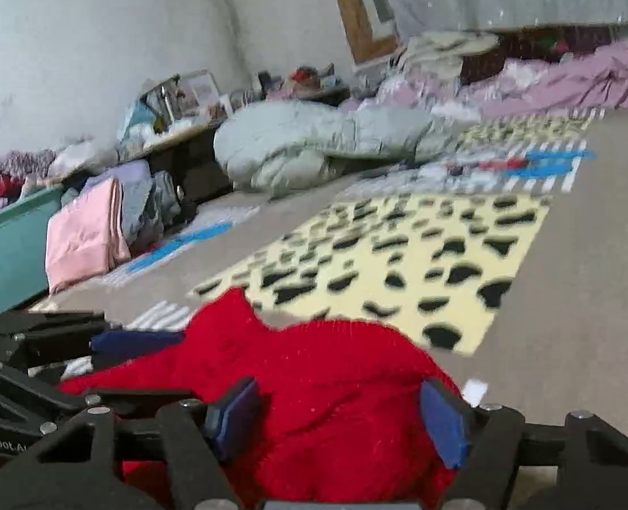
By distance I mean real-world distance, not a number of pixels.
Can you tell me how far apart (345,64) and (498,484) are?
1959 millimetres

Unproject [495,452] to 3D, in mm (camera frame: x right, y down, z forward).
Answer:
(35, 38, 70)

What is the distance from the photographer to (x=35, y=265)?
3.593 ft

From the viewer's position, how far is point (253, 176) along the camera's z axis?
2.614ft

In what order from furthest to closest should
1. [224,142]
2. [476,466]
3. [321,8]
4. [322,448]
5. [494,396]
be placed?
[321,8]
[224,142]
[494,396]
[322,448]
[476,466]

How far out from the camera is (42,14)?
1.366 m

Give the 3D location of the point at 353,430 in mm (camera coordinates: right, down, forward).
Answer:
(10, 47, 106)

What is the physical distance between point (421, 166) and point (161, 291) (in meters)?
0.451

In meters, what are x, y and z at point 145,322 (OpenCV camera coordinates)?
(-0.164, 0.063, 0.382)

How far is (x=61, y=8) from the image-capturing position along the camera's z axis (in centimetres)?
142.9

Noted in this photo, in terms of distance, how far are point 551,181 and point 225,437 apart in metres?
0.451

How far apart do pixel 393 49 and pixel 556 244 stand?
1.610 metres

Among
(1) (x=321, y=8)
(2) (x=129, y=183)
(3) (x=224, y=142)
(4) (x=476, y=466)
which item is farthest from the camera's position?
(1) (x=321, y=8)

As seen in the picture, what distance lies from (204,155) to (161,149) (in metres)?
0.180

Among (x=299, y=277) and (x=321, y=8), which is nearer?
(x=299, y=277)

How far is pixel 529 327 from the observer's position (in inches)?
8.05

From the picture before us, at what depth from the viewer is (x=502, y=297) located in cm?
23.9

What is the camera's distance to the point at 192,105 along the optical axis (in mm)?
1867

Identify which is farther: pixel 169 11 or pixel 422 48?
pixel 169 11

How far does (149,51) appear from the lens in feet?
5.825

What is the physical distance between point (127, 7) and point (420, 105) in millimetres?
1545

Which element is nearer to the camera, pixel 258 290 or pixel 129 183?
pixel 258 290

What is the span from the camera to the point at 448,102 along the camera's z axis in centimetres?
109.8
